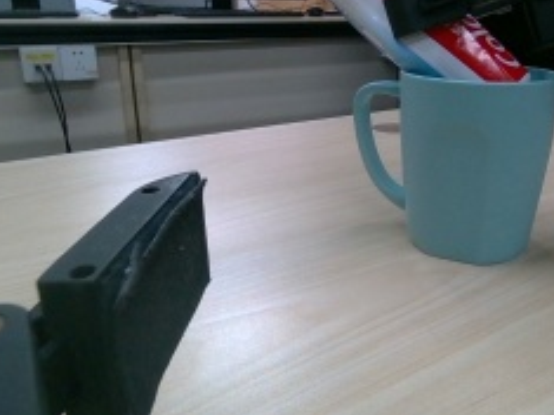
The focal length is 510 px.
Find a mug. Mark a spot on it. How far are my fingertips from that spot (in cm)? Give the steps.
Where the fingertips would meet: pixel (392, 201), depth ≈ 11.4 cm
Mug: pixel (475, 123), depth ≈ 25.0 cm
Ahead = object depth − fingertip depth = 25.0 − 11.4 = 13.6 cm
Right of the fingertips ≈ 5.2 cm
Down from the fingertips ≈ -2.9 cm
Distance = √(ahead² + right² + down²) = √(13.6² + 5.2² + (-2.9)²) = 14.8 cm
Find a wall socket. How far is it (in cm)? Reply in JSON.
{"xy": [69, 60], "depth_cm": 128.0}
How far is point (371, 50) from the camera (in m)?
1.871
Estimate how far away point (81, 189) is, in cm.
38.7
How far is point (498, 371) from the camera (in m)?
0.200
